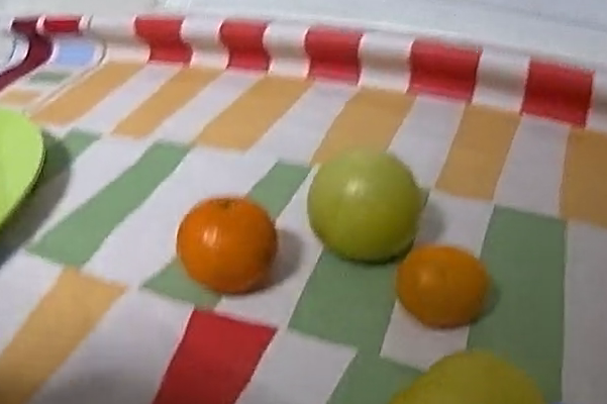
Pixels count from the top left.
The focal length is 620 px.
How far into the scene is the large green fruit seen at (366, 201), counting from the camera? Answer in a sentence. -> From the viewpoint of this photo, the large green fruit seen at (366, 201) is 24.8 cm away.
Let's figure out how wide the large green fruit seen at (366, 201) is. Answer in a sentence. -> The true width of the large green fruit seen at (366, 201) is 4.8 cm.
